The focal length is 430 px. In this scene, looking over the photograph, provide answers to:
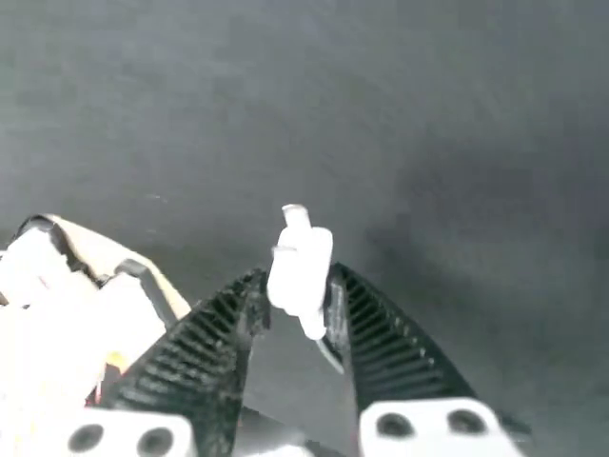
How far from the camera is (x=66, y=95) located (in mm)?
167

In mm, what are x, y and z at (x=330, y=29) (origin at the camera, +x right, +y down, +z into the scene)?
(9, -53, 118)

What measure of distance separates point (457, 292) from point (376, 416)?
91 millimetres

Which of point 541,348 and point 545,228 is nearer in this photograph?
point 545,228

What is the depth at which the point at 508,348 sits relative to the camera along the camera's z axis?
0.534 ft

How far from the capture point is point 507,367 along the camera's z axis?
16.8cm

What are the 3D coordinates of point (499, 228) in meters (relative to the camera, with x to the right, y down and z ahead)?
(0.062, 0.002, 0.135)

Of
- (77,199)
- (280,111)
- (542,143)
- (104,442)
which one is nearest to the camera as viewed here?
(104,442)

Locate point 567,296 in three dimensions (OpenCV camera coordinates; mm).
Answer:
(87, 24, 141)

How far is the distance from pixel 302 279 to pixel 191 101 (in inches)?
2.86

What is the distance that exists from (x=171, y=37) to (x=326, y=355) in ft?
0.476

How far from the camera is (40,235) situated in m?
0.232

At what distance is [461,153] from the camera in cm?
12.6

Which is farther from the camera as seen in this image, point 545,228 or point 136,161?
point 136,161

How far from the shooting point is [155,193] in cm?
18.3

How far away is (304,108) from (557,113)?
69 millimetres

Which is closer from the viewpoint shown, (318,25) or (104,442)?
(104,442)

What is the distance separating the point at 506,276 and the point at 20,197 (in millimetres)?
226

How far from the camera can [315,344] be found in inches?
8.01

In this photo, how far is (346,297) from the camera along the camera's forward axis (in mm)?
116

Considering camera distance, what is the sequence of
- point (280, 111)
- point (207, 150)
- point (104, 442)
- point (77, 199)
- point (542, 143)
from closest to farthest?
point (104, 442)
point (542, 143)
point (280, 111)
point (207, 150)
point (77, 199)

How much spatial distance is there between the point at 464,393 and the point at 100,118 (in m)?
0.156

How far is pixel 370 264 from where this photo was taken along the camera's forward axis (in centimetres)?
16.3
